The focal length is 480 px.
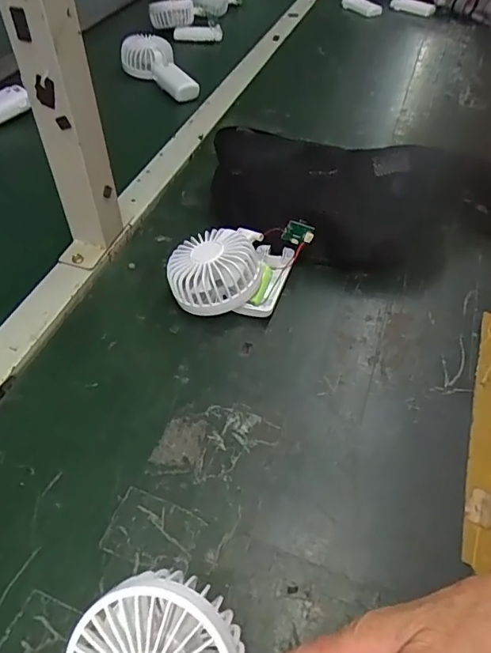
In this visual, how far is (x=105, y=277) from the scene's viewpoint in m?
0.50

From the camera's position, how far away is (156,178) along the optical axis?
2.003 ft

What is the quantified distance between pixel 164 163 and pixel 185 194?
70 millimetres

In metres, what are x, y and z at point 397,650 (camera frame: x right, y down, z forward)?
(0.067, 0.143, 0.213)

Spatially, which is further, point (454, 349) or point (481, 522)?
point (454, 349)

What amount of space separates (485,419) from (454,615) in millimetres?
205

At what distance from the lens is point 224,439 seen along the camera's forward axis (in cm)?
37.9

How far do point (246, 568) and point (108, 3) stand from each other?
4.821ft

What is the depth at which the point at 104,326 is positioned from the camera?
45.8 cm

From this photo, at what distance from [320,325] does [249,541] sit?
0.677 feet

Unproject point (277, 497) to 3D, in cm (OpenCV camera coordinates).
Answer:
(2.3, 12.3, 34.8)

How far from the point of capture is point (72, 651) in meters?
0.24

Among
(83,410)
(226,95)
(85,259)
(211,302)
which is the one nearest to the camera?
(83,410)

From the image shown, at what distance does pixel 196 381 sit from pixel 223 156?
0.28m

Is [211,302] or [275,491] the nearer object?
[275,491]

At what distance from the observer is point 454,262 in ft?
1.68

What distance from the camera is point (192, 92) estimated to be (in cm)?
76.8

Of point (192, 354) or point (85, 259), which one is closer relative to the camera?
point (192, 354)

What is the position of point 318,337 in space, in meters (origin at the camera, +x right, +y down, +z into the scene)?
(0.068, 0.011, 0.445)

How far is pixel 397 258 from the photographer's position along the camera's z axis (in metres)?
0.51

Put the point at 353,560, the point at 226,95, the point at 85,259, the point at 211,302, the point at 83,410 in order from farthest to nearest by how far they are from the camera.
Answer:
the point at 226,95 > the point at 85,259 > the point at 211,302 > the point at 83,410 > the point at 353,560

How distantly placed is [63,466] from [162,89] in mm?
649

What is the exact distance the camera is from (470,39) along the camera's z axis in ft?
3.11
